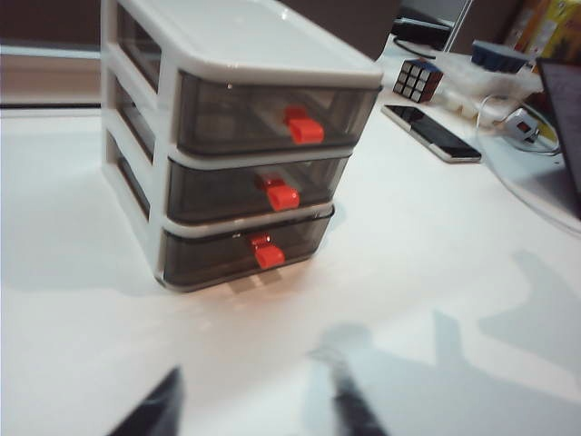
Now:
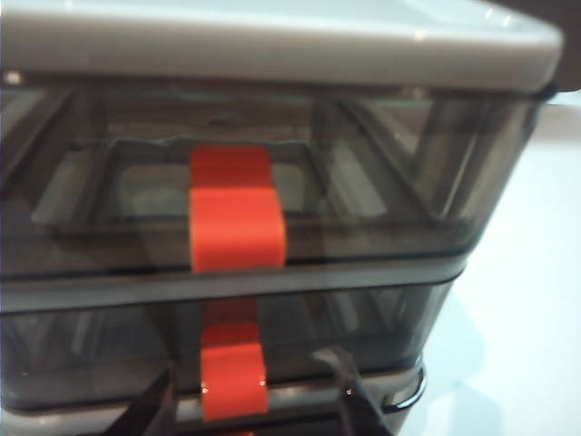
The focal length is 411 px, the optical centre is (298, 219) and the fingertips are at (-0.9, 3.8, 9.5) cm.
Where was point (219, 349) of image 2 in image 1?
[275, 187]
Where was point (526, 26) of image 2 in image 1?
[374, 67]
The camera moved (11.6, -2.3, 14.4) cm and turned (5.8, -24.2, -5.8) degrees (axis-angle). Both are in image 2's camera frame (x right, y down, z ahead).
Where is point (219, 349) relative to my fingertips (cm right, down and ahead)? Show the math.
Match in image 1: (275, 187)
Lens distortion: small
Corrected for the turn = (275, 187) rotated by (-5.8, 24.2, 5.8) degrees = (457, 235)
Shift in x = 457 - 219 = 238 px
Pixels from centre = 457 - 298 = 159 px
Depth = (focal length · move right - pixels from centre · move ahead) / shift = (411 · 11.6 - 159 · 14.4) / 238 = (4767.6 - 2289.6) / 238 = 2478 / 238 = 10.4 cm
Right of the camera = (x - centre x) · depth / focal length = (219 - 298) · 10.4 / 411 = -2.0 cm
Down from the camera = (y - centre y) · depth / focal length = (349 - 219) · 10.4 / 411 = 3.3 cm
From the fingertips = (right, down, depth) - fingertips = (-2.0, 3.3, 10.4) - (-0.9, 3.8, 9.5) = (-1.1, -0.5, 0.9) cm
Between the fingers? maybe
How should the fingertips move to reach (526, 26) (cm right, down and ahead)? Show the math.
Match in image 1: (374, 67)
Lens distortion: small
Corrected for the turn = (374, 67) rotated by (-5.8, 24.2, 5.8) degrees = (592, 108)
Shift in y = 108 - 26 = 82 px
Pixels from centre = 108 - 219 = -111 px
Depth = (focal length · move down - pixels from centre · move ahead) / shift = (411 · (-2.3) - (-111) · 14.4) / 82 = (-945.3 - (-1598.4)) / 82 = 653.1 / 82 = 8.0 cm
Right of the camera = (x - centre x) · depth / focal length = (526 - 298) · 8.0 / 411 = 4.4 cm
Down from the camera = (y - centre y) · depth / focal length = (26 - 219) · 8.0 / 411 = -3.8 cm
From the fingertips = (right, down, depth) - fingertips = (4.4, -3.8, 8.0) - (-0.9, 3.8, 9.5) = (5.3, -7.6, -1.5) cm
Between the fingers? no
